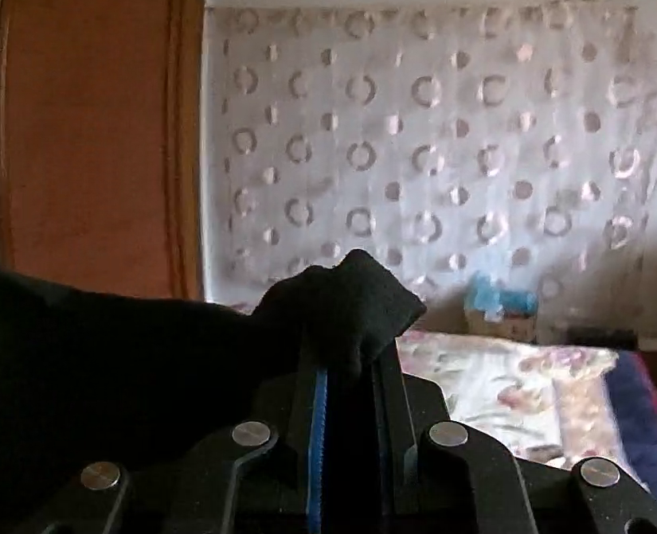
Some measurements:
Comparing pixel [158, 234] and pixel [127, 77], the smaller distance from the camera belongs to pixel [127, 77].
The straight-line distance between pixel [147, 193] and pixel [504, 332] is 1.42 meters.
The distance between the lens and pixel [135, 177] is 1.37 meters.
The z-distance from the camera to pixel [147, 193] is 1.44 meters.
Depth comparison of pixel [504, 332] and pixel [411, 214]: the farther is pixel [411, 214].
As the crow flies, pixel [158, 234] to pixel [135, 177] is 0.21 meters.
